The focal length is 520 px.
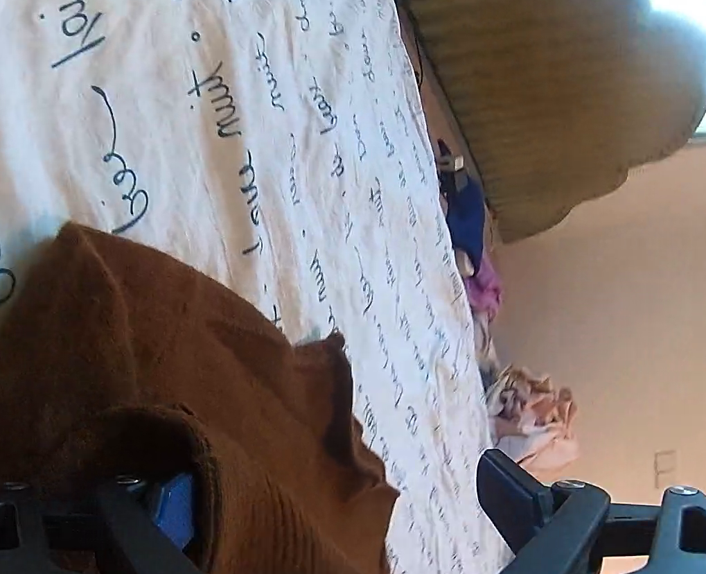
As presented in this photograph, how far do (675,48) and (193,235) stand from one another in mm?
1309

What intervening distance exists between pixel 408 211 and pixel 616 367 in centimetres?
205.3

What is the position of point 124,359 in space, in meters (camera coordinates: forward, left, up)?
(0.130, 0.062, -0.019)

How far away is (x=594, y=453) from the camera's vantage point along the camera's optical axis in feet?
6.860

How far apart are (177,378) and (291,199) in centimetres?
13.5

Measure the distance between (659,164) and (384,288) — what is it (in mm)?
1750

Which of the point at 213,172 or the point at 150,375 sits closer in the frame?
the point at 150,375

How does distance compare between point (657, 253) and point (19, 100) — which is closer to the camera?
point (19, 100)

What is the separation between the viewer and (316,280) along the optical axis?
0.316 meters

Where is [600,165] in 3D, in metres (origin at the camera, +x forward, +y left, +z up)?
(1.606, -0.843, 0.433)

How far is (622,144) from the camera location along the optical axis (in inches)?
57.61

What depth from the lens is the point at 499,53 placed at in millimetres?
1082

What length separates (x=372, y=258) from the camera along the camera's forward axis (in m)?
0.421

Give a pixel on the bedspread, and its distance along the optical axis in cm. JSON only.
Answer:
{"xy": [82, 45], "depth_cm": 14.1}

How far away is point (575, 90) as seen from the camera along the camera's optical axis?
1.211 metres

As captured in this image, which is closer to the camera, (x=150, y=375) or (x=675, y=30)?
(x=150, y=375)

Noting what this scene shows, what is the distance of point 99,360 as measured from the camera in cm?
12.4

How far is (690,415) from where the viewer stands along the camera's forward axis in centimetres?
195.5
